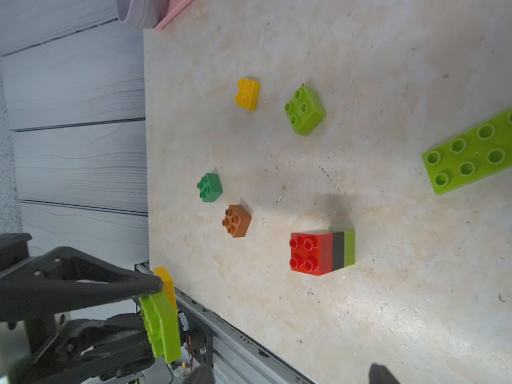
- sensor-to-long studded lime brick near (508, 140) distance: 6 inches
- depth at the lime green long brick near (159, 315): 6 inches
